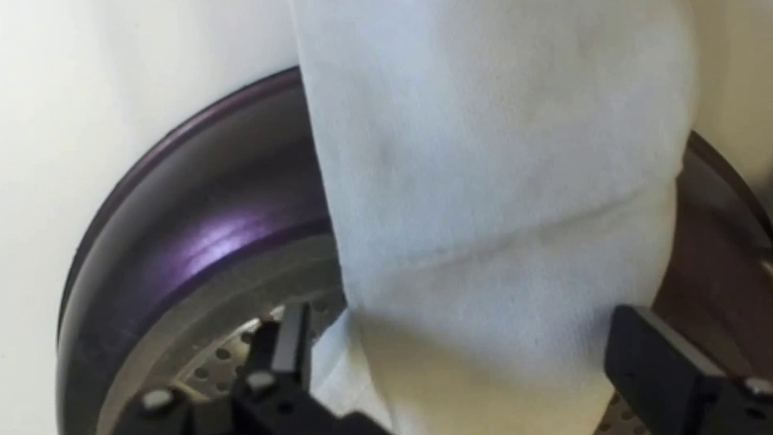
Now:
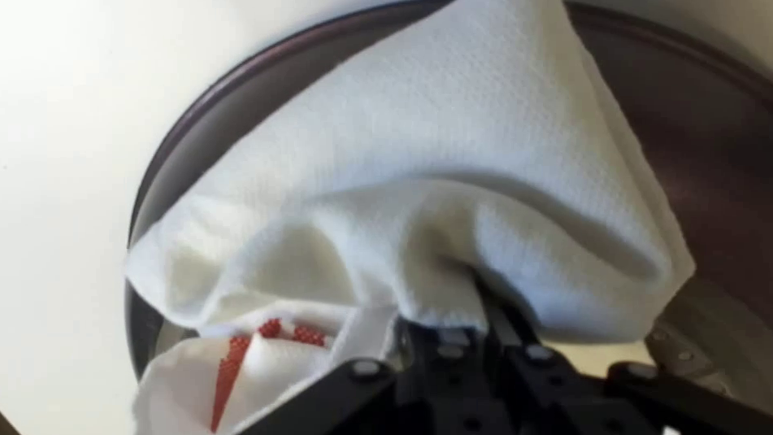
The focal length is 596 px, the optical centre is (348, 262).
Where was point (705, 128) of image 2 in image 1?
[711, 208]
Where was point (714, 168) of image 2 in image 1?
[722, 240]
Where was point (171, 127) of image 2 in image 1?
[188, 124]
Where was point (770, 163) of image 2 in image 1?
[754, 246]
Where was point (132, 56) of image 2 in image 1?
[170, 43]
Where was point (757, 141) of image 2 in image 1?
[744, 227]
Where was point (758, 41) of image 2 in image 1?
[725, 157]
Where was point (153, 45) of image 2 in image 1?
[197, 37]
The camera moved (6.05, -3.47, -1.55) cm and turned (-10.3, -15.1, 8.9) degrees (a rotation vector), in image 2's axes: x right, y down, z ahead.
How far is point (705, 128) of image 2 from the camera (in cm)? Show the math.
Same point in image 1: (711, 208)
Lens distortion: small
With the camera's turn undone = (711, 208) rotated by (10.3, 15.1, -8.9) degrees = (974, -19)
Parallax in x = 974 - 705 = 269 px
Pixels from centre = 974 - 348 = 626 px
Depth = (focal length * move right - pixels from centre * move ahead) / parallax = (596 * 6.05 - 626 * (-1.55)) / 269 = (3605.8 - (-970.3)) / 269 = 4576.1 / 269 = 17.0 cm
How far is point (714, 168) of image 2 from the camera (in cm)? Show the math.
Same point in image 1: (722, 240)
Lens distortion: small
With the camera's turn undone = (722, 240) rotated by (10.3, 15.1, -8.9) degrees = (992, 21)
Parallax in x = 992 - 714 = 278 px
Pixels from centre = 992 - 348 = 644 px
Depth = (focal length * move right - pixels from centre * move ahead) / parallax = (596 * 6.05 - 644 * (-1.55)) / 278 = (3605.8 - (-998.2)) / 278 = 4604 / 278 = 16.6 cm
